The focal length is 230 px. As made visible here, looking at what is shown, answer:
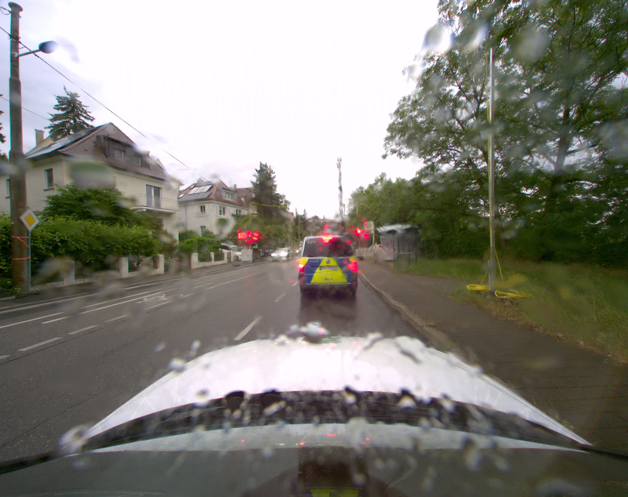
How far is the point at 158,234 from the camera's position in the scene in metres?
20.7

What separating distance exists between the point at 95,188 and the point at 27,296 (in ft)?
30.7

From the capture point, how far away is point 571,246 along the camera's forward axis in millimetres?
11195

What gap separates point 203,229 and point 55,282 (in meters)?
27.4

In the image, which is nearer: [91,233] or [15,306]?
[15,306]

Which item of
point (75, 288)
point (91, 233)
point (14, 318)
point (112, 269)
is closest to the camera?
point (14, 318)

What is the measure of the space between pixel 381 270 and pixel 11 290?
14621mm

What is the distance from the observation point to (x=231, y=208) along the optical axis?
38.5 meters

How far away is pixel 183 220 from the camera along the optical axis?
36.2m

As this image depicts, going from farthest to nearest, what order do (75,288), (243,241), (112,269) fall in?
(243,241) → (112,269) → (75,288)

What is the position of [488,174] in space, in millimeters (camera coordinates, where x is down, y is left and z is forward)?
(-1626, -3853, 5339)

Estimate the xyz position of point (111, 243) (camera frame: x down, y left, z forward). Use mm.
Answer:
(-183, 9702, 11012)

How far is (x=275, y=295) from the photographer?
7.65 m

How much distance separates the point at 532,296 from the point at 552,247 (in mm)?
11495

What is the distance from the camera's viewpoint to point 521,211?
1643 centimetres

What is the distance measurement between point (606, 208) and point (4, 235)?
22.5m

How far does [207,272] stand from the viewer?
50.8 ft

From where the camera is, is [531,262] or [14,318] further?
[531,262]

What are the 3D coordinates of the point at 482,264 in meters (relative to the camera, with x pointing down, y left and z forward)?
(0.92, -8.51, 12.21)

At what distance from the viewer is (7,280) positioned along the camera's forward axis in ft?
24.9

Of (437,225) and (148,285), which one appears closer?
(148,285)

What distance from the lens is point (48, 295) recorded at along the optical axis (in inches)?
299

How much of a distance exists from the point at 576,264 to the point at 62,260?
68.9 feet
